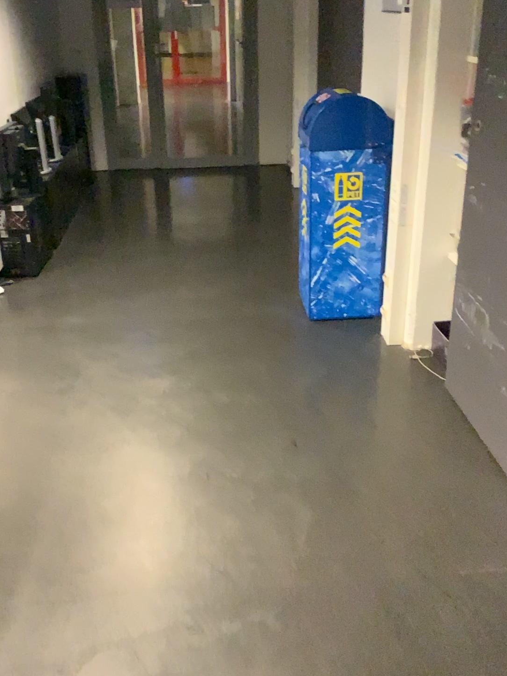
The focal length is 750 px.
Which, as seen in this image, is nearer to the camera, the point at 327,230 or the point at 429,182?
the point at 429,182

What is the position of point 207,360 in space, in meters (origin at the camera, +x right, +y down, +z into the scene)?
(-0.20, 0.10, 3.34)

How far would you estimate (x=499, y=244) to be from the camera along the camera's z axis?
2421mm

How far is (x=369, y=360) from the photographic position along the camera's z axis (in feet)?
10.9

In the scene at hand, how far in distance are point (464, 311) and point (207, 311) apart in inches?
58.2

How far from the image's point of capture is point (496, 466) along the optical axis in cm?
256

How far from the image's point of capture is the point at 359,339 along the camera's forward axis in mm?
3551

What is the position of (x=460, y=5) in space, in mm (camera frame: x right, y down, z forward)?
(731, -1169, 2603)

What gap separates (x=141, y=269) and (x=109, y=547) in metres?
2.50

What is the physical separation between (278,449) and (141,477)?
1.63ft

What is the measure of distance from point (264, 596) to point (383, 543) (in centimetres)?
41

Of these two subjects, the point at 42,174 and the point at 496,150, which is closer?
the point at 496,150

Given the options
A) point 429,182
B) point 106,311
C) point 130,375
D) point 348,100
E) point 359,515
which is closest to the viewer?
point 359,515

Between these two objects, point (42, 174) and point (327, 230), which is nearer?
point (327, 230)

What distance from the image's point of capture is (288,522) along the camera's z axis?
232 cm

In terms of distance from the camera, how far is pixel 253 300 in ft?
13.1

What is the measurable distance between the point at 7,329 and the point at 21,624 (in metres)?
2.02

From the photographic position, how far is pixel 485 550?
7.18 ft

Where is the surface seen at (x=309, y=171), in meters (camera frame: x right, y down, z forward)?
(0.26, -0.78, 3.46)

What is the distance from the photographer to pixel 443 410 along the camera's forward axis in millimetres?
2933

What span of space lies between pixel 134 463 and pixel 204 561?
57 cm

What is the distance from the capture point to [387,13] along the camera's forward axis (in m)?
3.59

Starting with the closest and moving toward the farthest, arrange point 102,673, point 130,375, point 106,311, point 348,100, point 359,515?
point 102,673 → point 359,515 → point 130,375 → point 348,100 → point 106,311
